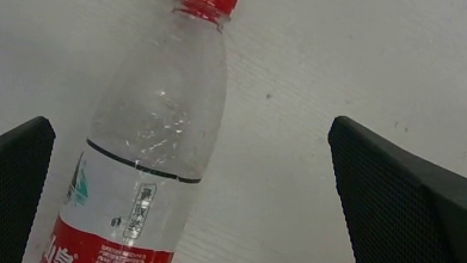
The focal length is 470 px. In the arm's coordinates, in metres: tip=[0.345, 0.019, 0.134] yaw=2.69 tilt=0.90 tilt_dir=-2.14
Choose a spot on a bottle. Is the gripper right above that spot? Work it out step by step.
Bottle: pixel (109, 251)
Going straight down, the gripper lands at: (168, 132)
Error right in the image ≈ -0.027 m
Error up in the image ≈ -0.053 m
Image right, in the arm's axes = (cos(yaw), sin(yaw)) = (cos(2.69), sin(2.69)) = (-0.900, 0.436)
Image up, in the arm's axes = (-sin(yaw), cos(yaw)) = (-0.436, -0.900)
Move = error right × image right + error up × image up = -0.027 × (-0.900, 0.436) + (-0.053) × (-0.436, -0.900) = (0.047, 0.036) m
New position = tip + move = (0.345, 0.019) + (0.047, 0.036) = (0.392, 0.055) m
Distance to move = √(0.047² + 0.036²) = 0.059 m
Lined up (within 0.02 m)? 0.059 ≥ 0.02, so no
